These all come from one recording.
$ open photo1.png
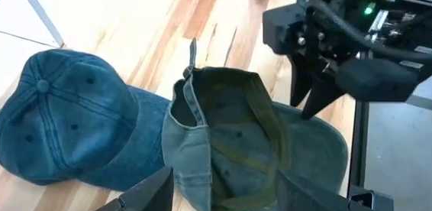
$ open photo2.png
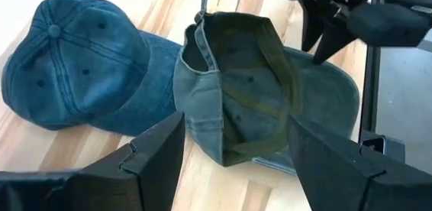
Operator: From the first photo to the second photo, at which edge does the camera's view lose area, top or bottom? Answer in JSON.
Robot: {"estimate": "top"}
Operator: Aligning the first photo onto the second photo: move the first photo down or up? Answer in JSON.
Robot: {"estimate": "up"}
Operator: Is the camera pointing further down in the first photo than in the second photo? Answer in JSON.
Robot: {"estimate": "no"}
